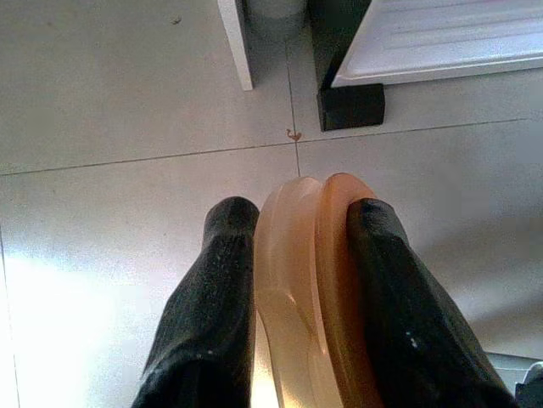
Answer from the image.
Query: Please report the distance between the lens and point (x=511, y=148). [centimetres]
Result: 64.2
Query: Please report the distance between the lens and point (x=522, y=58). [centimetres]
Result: 60.0
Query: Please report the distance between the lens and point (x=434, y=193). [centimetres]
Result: 64.3
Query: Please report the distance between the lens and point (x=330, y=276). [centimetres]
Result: 7.4
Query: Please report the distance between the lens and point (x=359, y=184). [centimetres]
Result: 11.1
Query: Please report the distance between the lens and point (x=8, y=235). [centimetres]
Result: 65.1
